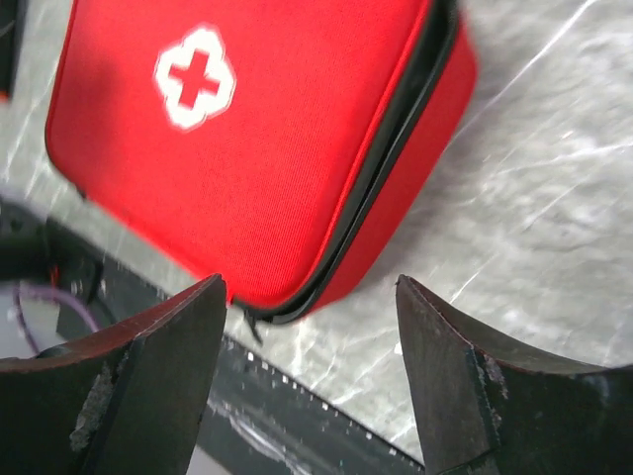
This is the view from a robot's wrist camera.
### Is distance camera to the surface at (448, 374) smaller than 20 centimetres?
yes

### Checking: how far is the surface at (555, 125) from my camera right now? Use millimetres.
241 millimetres.

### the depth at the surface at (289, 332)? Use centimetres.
It's 33.1 centimetres away.

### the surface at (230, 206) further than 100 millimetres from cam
yes

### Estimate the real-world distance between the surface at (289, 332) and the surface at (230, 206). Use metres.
That's roughly 0.144 metres.

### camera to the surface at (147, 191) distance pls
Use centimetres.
Approximately 25.9 centimetres.

